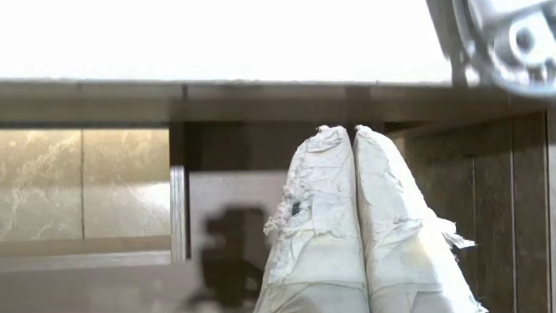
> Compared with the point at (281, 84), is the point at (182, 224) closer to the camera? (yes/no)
no
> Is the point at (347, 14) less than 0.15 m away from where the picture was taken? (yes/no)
no
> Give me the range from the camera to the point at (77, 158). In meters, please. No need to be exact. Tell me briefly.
In camera coordinates, the point at (77, 158) has a depth of 0.98 m.
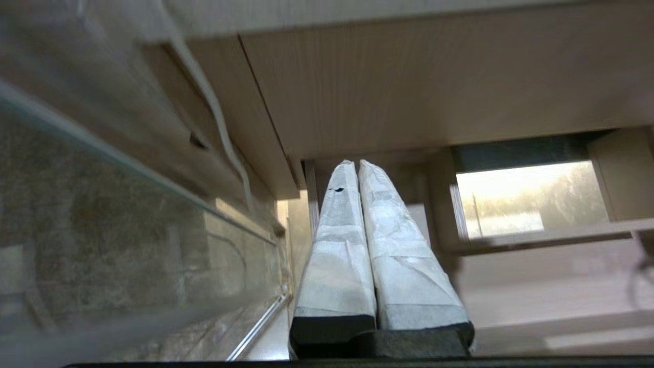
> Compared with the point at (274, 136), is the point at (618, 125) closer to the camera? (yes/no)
no
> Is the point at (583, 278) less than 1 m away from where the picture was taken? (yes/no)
yes
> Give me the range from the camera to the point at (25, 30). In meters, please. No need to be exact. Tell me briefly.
In camera coordinates, the point at (25, 30) has a depth of 0.17 m.
